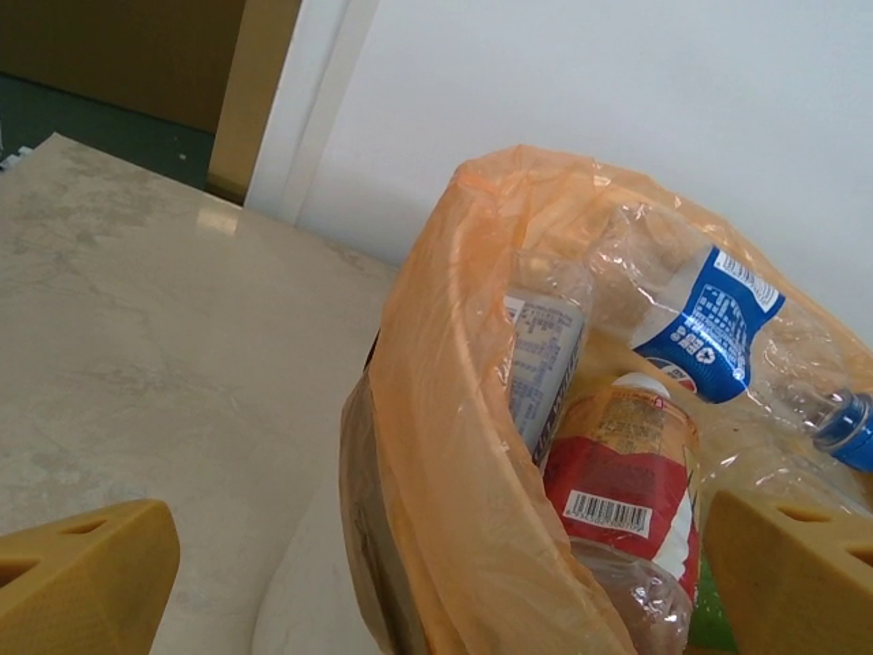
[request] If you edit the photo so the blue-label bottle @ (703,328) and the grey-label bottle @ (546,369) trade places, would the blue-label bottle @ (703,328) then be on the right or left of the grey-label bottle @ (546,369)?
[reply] left
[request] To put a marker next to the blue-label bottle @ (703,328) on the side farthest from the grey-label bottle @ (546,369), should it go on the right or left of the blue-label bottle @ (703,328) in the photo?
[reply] right
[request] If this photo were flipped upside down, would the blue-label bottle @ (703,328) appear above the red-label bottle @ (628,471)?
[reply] no
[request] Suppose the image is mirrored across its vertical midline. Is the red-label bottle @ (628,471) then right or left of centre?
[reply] left
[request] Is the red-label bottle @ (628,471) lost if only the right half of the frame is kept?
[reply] no
